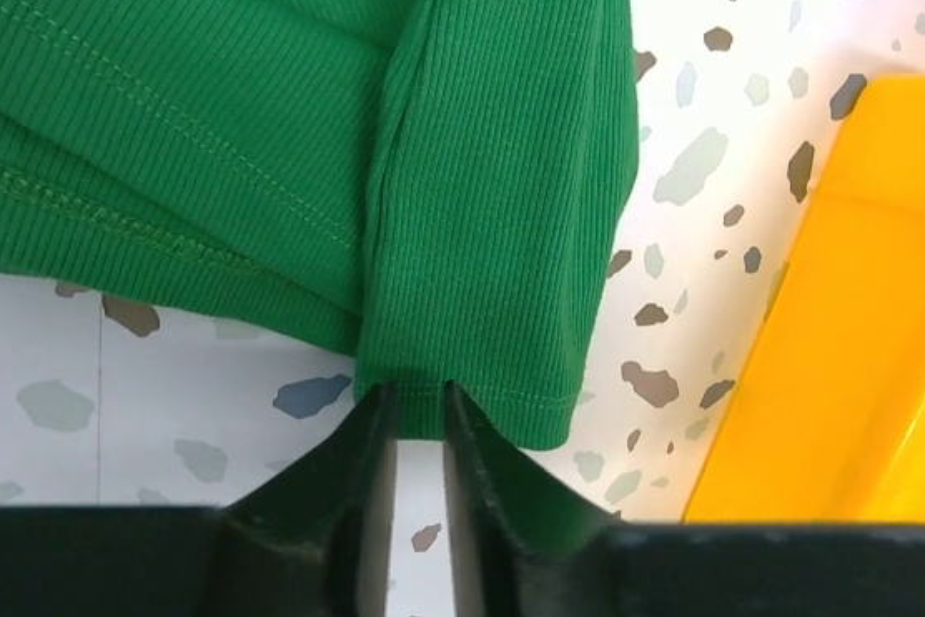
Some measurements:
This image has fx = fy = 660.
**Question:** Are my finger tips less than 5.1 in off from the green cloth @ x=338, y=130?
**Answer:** Yes.

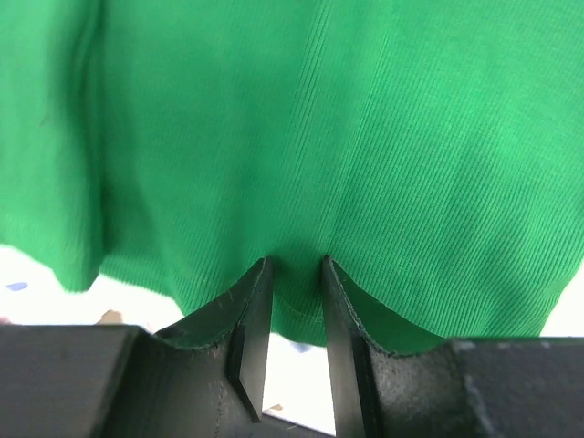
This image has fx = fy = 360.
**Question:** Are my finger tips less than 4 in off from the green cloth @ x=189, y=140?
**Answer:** Yes.

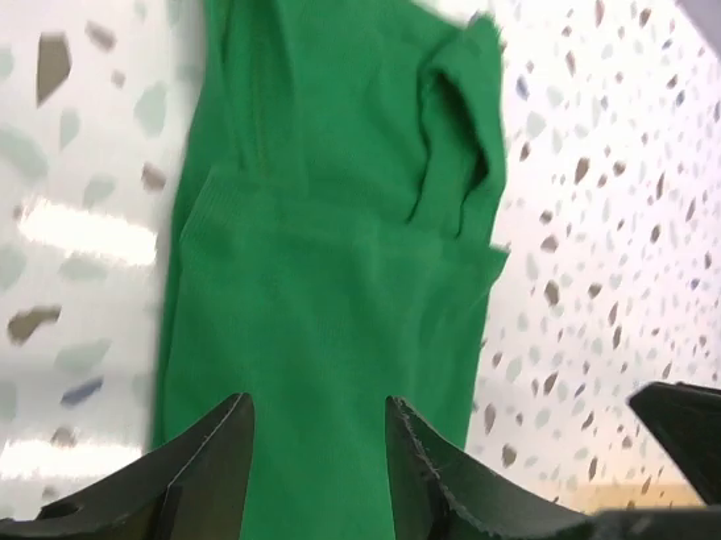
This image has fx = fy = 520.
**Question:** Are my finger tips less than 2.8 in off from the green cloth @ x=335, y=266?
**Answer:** No.

